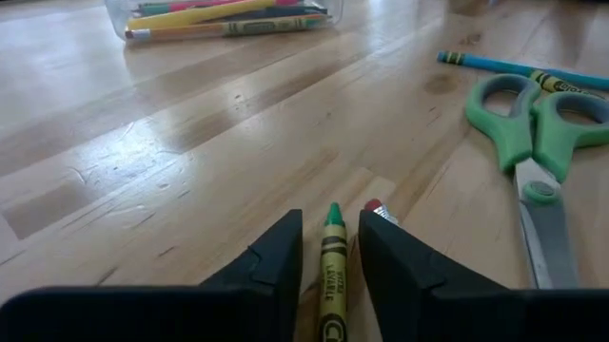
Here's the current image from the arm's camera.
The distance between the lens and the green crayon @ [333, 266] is 0.096 m.
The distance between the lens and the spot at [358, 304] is 0.096 m.
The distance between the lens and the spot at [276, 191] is 0.128 m.
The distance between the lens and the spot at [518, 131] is 0.146 m.
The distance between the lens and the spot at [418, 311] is 0.062 m.
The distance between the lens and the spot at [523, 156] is 0.136 m.
